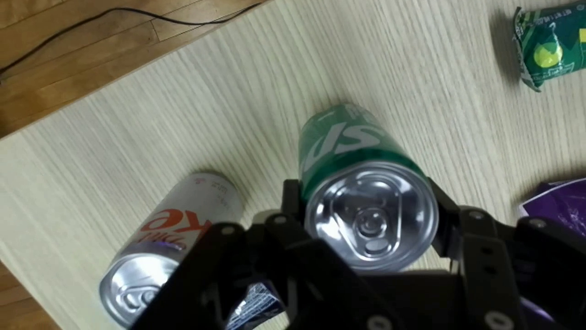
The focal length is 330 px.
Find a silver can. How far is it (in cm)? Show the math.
Location: (192, 206)
Edge pixels: (102, 304), (229, 181)
Apparent size = sqrt((229 - 102)^2 + (304 - 181)^2) = 177 px
Physical size: about 10.9 cm
Distance = focal length * physical size / apparent size = 330 * 10.9 / 177 = 20.3 cm
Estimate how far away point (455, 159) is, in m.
0.246
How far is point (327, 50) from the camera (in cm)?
22.3
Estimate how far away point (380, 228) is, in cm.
14.2
